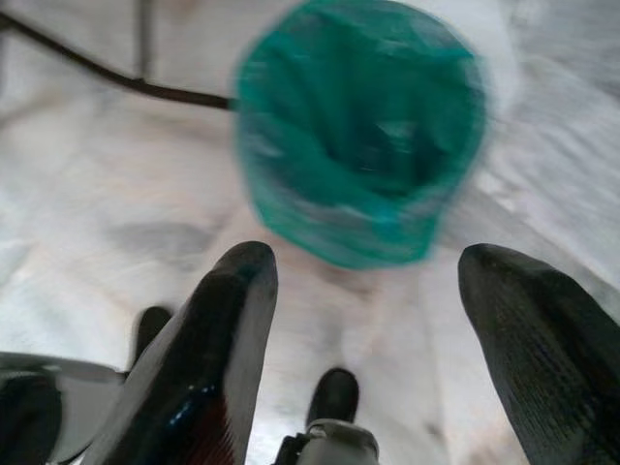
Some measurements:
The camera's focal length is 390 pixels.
How do the surface at 461,144 and the surface at 557,441 compare, which is closer to the camera?
Options: the surface at 461,144 | the surface at 557,441
the surface at 557,441
Of the surface at 433,417 and the surface at 270,270, which has the smaller depth?
Options: the surface at 433,417 | the surface at 270,270
the surface at 270,270
What is the range offset of the surface at 81,265 behind the surface at 323,70?
Options: 20.8 cm | 10.8 cm | 5.6 cm
20.8 cm
I want to know how far the surface at 435,395 is from the camera.
Options: 62.0 cm | 97.1 cm | 238.3 cm | 152.1 cm
62.0 cm
